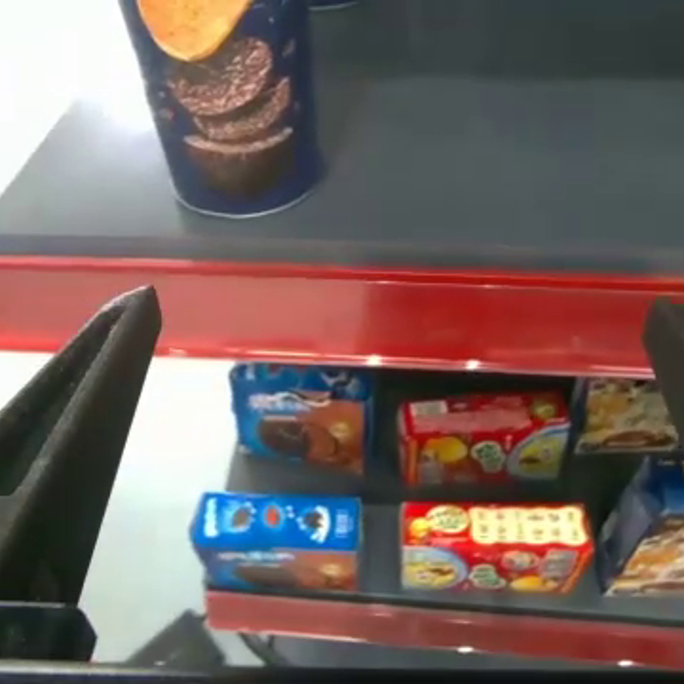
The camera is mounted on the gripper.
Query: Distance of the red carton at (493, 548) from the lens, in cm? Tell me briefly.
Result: The camera is separated from the red carton at (493, 548) by 48.5 centimeters.
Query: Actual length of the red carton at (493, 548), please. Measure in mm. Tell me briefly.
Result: Taking its longest dimension, the red carton at (493, 548) measures about 146 millimeters.
